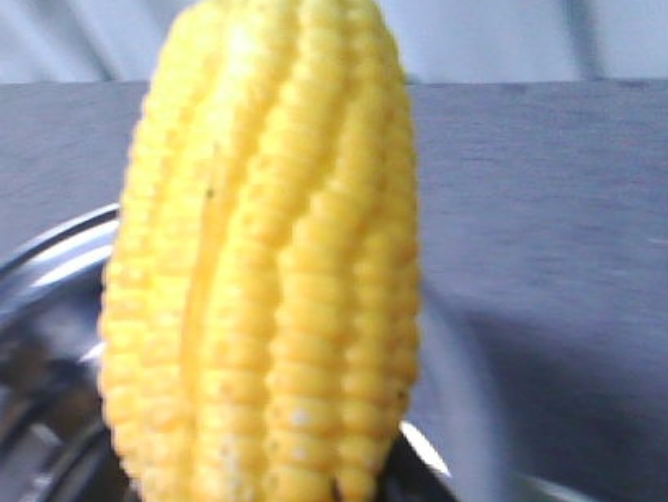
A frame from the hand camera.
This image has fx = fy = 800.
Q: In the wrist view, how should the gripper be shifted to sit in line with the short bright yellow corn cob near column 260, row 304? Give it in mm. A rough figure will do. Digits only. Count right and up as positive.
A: [2, 36]
